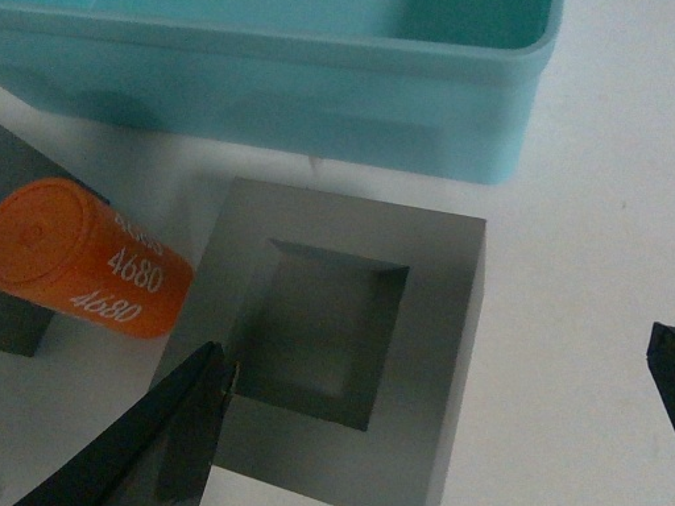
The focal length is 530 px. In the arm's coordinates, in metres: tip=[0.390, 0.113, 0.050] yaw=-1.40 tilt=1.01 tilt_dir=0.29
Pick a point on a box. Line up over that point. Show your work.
Box: at (340, 301)
Spot straight below the gripper: (432, 394)
Error right in the picture ≈ -0.029 m
Error up in the picture ≈ 0.031 m
Picture right, in the arm's axes = (cos(yaw), sin(yaw)) = (cos(-1.40), sin(-1.40)) = (0.170, -0.985)
Picture up, in the arm's axes = (-sin(yaw), cos(yaw)) = (0.985, 0.170)
Move = error right × picture right + error up × picture up = -0.029 × (0.170, -0.985) + 0.031 × (0.985, 0.170) = (0.026, 0.034) m
Target = tip + move = (0.390, 0.113) + (0.026, 0.034) = (0.416, 0.147) m
Distance to move = √(0.026² + 0.034²) = 0.043 m
Lined up already (within 0.02 m)? 0.043 ≥ 0.02, so no
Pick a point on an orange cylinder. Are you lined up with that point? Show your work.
Orange cylinder: at (57, 249)
Spot straight below the gripper: (432, 394)
Error right in the picture ≈ -0.132 m
Error up in the picture ≈ 0.052 m
Picture right, in the arm's axes = (cos(yaw), sin(yaw)) = (cos(-1.40), sin(-1.40)) = (0.170, -0.985)
Picture up, in the arm's axes = (-sin(yaw), cos(yaw)) = (0.985, 0.170)
Move = error right × picture right + error up × picture up = -0.132 × (0.170, -0.985) + 0.052 × (0.985, 0.170) = (0.029, 0.139) m
Target = tip + move = (0.390, 0.113) + (0.029, 0.139) = (0.419, 0.252) m
Distance to move = √(0.029² + 0.139²) = 0.142 m
Lined up (within 0.02 m)? 0.142 ≥ 0.02, so no
